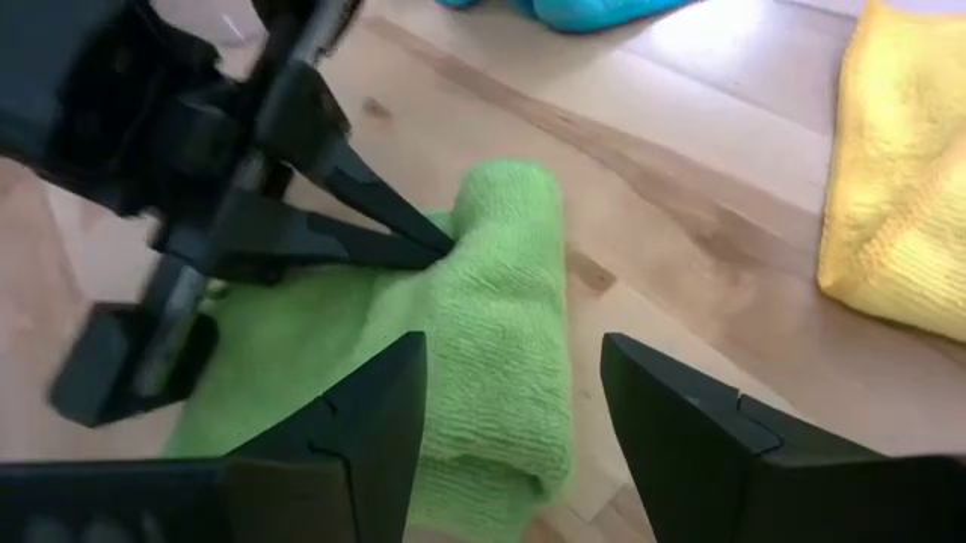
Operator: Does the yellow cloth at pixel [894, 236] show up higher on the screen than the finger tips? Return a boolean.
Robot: True.
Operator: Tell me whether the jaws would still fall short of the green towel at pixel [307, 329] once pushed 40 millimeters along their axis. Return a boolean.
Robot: true
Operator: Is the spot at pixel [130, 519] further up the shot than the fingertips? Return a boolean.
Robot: False.
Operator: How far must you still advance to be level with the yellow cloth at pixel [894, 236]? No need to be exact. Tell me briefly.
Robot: 32 millimeters forward.
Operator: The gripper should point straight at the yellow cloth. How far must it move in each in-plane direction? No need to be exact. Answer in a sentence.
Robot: I'd say 102 millimeters right and 18 millimeters up.
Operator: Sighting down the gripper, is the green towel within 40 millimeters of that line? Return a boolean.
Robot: false
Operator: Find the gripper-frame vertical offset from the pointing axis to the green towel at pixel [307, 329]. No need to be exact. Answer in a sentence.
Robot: Move the gripper 32 millimeters down.
